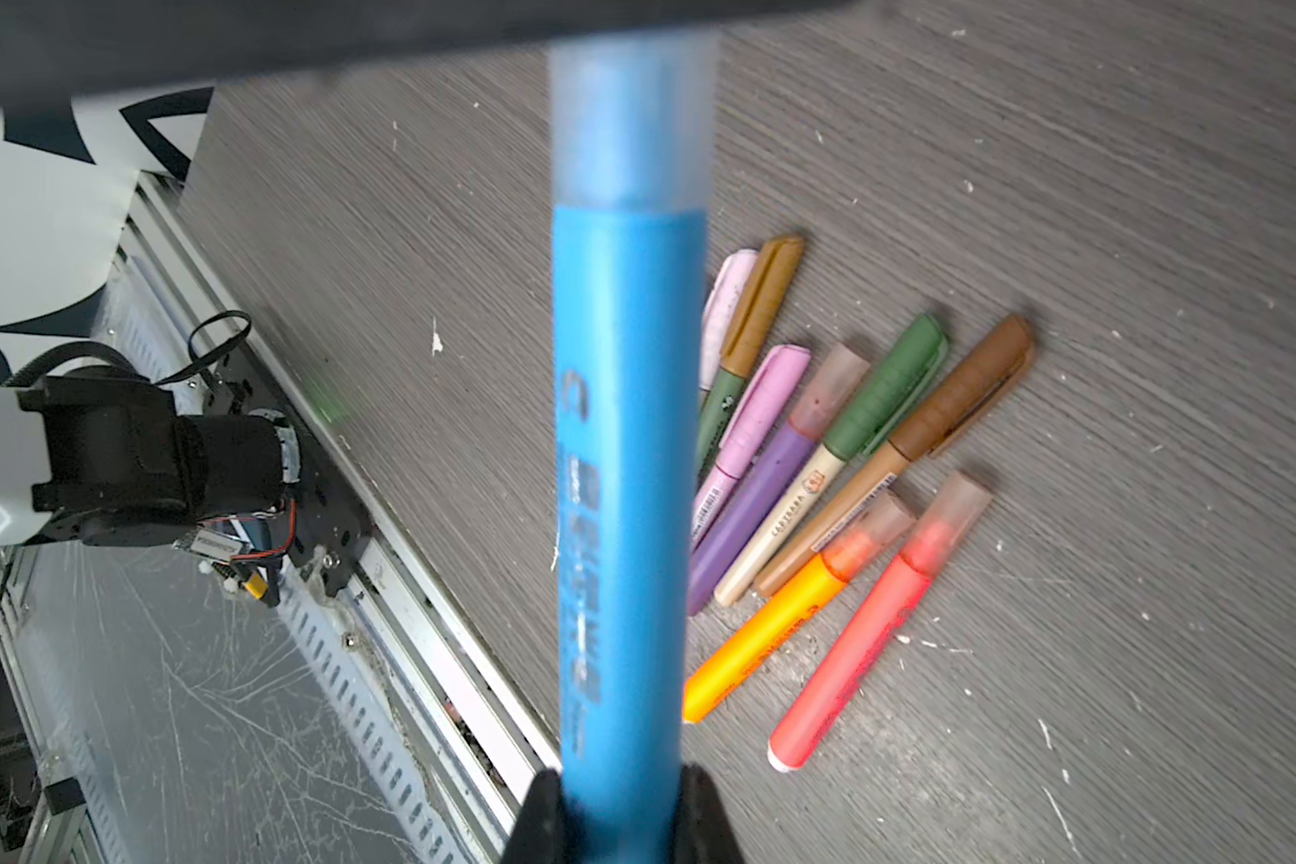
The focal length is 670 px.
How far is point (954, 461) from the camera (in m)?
0.251
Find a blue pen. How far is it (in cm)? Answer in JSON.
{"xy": [615, 458], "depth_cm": 6.4}
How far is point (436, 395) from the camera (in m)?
0.407
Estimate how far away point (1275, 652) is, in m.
0.201
